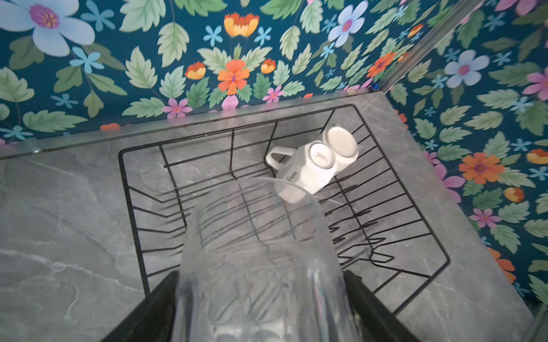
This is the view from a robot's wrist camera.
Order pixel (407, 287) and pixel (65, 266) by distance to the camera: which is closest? pixel (65, 266)
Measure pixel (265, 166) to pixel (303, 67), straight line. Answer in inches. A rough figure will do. 10 inches
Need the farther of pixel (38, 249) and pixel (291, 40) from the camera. pixel (291, 40)
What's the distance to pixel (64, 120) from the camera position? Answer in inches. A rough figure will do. 13 inches
